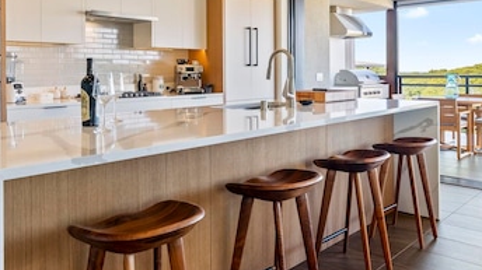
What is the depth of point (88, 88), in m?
1.939
